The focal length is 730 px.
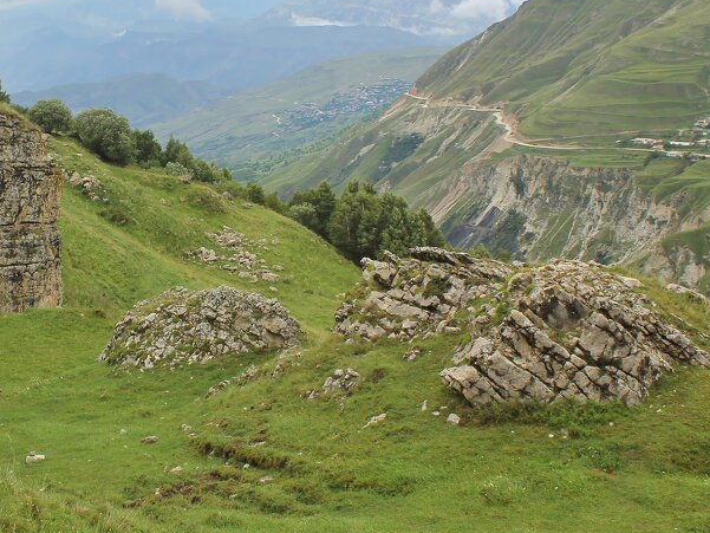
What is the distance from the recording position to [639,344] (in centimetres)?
2111

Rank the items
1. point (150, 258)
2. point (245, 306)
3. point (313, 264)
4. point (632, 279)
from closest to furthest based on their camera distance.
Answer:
point (632, 279), point (245, 306), point (150, 258), point (313, 264)

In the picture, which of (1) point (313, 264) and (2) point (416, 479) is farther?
(1) point (313, 264)

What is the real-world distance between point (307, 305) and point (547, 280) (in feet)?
102

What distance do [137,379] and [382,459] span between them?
12.3 metres

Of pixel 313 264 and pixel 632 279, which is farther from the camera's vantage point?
pixel 313 264

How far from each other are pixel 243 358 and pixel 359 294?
5.25 meters

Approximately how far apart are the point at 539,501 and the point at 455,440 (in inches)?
110

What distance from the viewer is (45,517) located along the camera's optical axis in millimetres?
12126

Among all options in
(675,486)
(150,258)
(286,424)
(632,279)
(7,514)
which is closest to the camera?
(7,514)

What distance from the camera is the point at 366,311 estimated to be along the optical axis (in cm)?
2606

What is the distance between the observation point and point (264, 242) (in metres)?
63.4

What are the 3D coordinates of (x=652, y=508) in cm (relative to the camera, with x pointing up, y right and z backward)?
(-510, 613, -1675)

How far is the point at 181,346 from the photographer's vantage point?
28.8 metres

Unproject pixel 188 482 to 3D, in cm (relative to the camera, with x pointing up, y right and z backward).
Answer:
(-564, -436, -1867)

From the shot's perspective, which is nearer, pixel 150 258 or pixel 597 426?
pixel 597 426

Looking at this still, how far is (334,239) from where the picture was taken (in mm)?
76738

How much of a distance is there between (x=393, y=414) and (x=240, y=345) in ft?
32.3

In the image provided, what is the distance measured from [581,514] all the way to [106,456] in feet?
41.0

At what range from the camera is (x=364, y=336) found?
2516 centimetres

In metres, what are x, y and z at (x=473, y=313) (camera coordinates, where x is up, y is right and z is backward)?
(-1.45, 3.50, -23.37)

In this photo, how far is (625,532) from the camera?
52.3ft

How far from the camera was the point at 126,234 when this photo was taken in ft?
184
